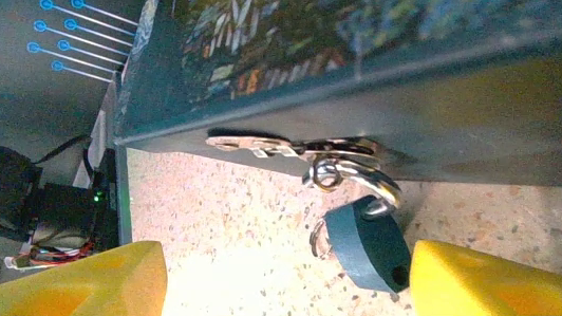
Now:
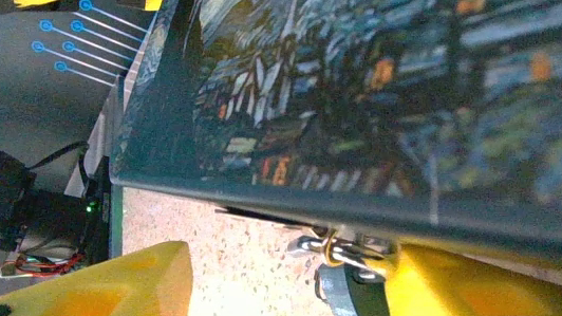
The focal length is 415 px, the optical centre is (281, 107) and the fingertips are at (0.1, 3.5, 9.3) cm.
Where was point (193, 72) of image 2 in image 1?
[181, 27]
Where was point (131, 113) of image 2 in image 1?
[129, 80]
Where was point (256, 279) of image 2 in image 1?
[259, 233]
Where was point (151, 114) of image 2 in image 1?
[147, 74]
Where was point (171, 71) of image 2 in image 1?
[162, 32]
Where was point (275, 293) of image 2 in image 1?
[278, 242]
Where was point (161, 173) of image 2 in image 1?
[158, 119]
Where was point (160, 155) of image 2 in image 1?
[156, 105]
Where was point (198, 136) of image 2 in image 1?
[187, 78]
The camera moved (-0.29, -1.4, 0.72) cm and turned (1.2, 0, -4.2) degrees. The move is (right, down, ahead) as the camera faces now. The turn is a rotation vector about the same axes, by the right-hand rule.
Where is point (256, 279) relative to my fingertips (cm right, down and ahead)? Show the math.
In image 1: (259, 233)
Lens distortion: small
With the camera's turn undone = (259, 233) rotated by (-1.2, 0, 4.2) degrees = (249, 241)
Shift in y = 241 − 279 = -38 px
Pixels from centre = 241 − 107 = 134 px
Depth = (focal length × move down − pixels from centre × move ahead) ÷ shift = (415 × (-1.4) − 134 × 0.72) ÷ (-38) = (-581 − 96.48) ÷ (-38) = -677.48 ÷ (-38) = 17.8 cm
Right of the camera = (x − centre x) × depth ÷ focal length = (256 − 281) × 17.8 ÷ 415 = -1.1 cm
Down from the camera = (y − centre y) × depth ÷ focal length = (279 − 107) × 17.8 ÷ 415 = 7.4 cm
Offset = (right, down, depth) − fingertips = (-1.1, 7.4, 17.8) − (0.1, 3.5, 9.3) = (-1.2, 3.9, 8.5) cm
Is that point where the fingertips would close? no
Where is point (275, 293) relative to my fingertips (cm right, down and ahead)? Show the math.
In image 1: (278, 242)
Lens distortion: small
With the camera's turn undone = (278, 242) rotated by (-1.2, 0, 4.2) degrees = (268, 251)
Shift in y = 251 − 293 = -42 px
Pixels from centre = 251 − 107 = 144 px
Depth = (focal length × move down − pixels from centre × move ahead) ÷ shift = (415 × (-1.4) − 144 × 0.72) ÷ (-42) = (-581 − 103.68) ÷ (-42) = -684.68 ÷ (-42) = 16.3 cm
Right of the camera = (x − centre x) × depth ÷ focal length = (275 − 281) × 16.3 ÷ 415 = -0.2 cm
Down from the camera = (y − centre y) × depth ÷ focal length = (293 − 107) × 16.3 ÷ 415 = 7.3 cm
Offset = (right, down, depth) − fingertips = (-0.2, 7.3, 16.3) − (0.1, 3.5, 9.3) = (-0.3, 3.8, 7.0) cm
Is that point where the fingertips would close? no
